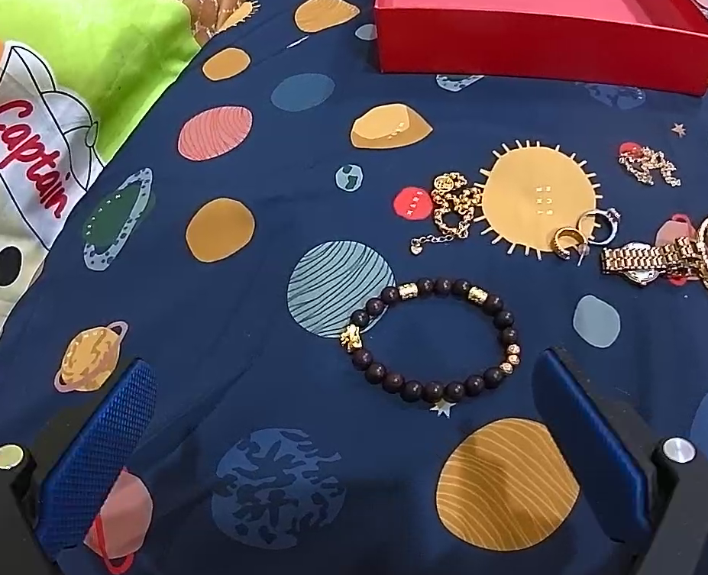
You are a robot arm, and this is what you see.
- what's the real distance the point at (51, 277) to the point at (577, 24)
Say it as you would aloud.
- Thirty-four centimetres
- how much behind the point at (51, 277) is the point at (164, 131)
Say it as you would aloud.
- Five centimetres
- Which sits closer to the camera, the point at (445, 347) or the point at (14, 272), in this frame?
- The point at (445, 347)
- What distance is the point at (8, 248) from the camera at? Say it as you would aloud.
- Twenty-two centimetres
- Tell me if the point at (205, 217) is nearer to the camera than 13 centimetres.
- Nope
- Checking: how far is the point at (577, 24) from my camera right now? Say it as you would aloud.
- Twenty-two centimetres
